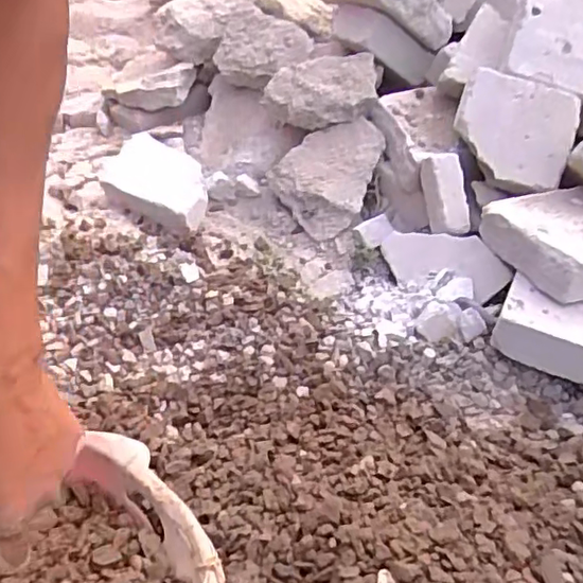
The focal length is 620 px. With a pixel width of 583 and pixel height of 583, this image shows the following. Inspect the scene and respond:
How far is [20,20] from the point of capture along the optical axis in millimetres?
344

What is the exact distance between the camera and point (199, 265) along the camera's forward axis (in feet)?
3.570

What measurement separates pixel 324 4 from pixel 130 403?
1.037 meters

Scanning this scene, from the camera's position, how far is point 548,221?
0.965 meters

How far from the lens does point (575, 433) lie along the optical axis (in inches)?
34.87

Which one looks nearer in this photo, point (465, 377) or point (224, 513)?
point (224, 513)

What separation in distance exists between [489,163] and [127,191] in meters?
0.647

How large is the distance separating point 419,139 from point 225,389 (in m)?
0.560

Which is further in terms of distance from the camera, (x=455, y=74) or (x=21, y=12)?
(x=455, y=74)

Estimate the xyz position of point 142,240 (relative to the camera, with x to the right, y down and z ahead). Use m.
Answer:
(-0.264, -0.091, 1.103)

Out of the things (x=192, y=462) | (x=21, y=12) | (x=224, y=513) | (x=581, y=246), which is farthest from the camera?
(x=581, y=246)

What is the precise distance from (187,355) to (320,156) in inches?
17.54

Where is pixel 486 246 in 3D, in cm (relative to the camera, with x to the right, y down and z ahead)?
(32.0, -7.4, 101.4)

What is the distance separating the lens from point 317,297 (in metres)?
1.071

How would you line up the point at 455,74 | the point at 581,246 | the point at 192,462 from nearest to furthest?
the point at 192,462, the point at 581,246, the point at 455,74

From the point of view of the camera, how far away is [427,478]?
73.6 cm

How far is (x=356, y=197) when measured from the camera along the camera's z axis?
113.9cm

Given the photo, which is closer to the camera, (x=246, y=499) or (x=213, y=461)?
(x=246, y=499)

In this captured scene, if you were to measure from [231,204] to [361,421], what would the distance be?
0.531 m

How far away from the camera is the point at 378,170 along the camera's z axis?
1.170 meters

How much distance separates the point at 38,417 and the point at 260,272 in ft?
2.448

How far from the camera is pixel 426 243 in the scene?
1064 mm

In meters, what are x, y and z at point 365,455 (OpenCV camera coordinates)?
(0.095, 0.212, 0.788)
